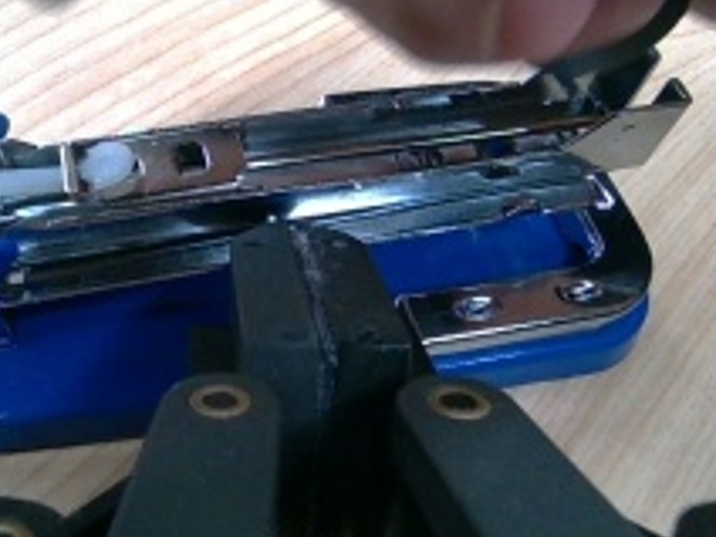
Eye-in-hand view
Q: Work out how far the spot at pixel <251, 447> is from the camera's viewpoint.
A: It's about 61 mm away.
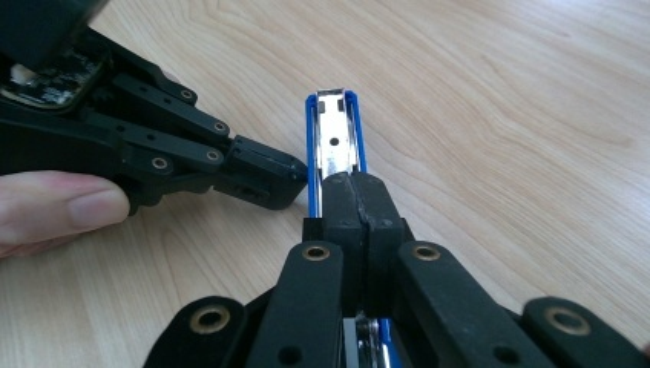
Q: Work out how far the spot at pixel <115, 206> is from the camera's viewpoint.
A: It's about 115 mm away.
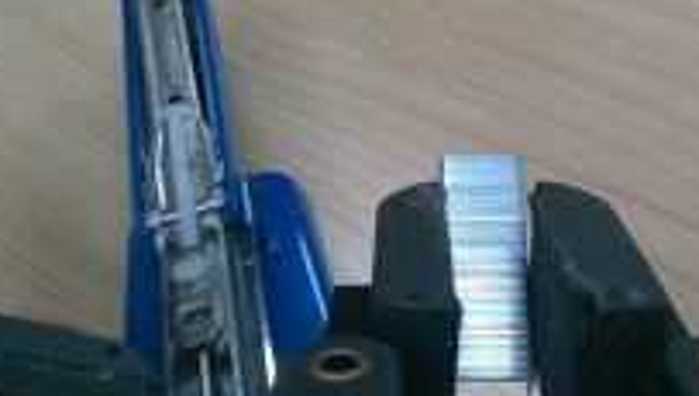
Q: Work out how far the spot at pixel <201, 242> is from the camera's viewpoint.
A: It's about 175 mm away.
